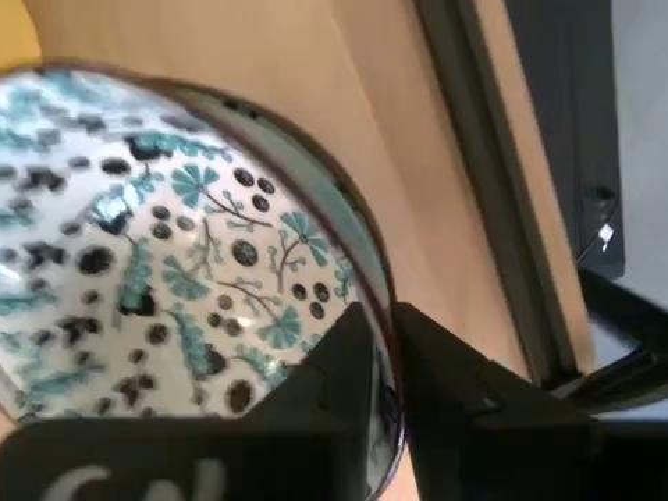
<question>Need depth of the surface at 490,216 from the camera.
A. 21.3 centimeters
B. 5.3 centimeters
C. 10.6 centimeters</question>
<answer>A</answer>
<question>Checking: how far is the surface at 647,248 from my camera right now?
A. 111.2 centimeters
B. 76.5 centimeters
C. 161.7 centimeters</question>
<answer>A</answer>
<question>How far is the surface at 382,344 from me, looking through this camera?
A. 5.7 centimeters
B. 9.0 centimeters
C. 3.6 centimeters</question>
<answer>B</answer>
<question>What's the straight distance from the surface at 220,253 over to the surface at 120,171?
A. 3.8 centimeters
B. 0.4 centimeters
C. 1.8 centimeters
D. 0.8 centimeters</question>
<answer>A</answer>
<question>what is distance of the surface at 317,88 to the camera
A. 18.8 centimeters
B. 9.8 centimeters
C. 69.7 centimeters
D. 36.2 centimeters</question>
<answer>A</answer>
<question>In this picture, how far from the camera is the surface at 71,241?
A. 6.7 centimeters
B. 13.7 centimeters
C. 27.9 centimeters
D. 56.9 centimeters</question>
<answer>B</answer>
